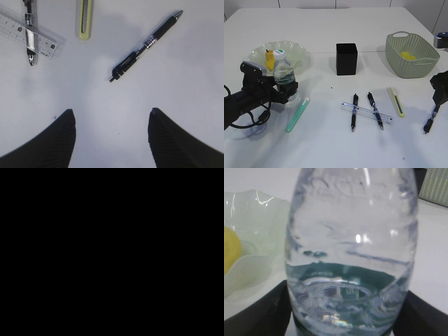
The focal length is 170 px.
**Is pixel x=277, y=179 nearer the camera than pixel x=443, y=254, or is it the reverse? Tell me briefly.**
Should be pixel x=443, y=254.

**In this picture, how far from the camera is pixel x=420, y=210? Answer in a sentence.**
I'd say 39.5 cm.

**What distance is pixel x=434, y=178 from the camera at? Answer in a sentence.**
That's 40.1 cm.

